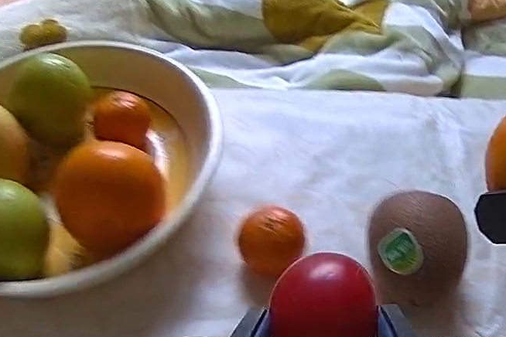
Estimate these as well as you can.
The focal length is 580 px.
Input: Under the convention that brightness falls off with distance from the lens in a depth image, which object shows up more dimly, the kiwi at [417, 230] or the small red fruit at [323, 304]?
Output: the kiwi
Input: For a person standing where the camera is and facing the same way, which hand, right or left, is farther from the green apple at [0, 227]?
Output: right
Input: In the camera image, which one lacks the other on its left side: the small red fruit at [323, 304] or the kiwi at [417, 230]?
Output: the small red fruit
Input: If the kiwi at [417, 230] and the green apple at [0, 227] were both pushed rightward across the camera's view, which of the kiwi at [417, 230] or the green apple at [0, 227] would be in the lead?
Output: the kiwi
